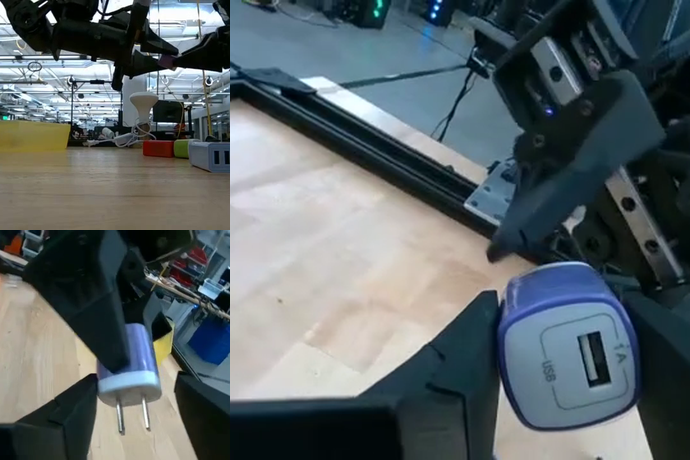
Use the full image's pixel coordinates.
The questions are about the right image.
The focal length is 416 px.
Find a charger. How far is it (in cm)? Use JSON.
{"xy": [568, 345], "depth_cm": 8.3}
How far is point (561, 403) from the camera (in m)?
0.083
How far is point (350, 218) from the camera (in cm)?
38.2
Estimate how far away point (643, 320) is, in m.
0.087
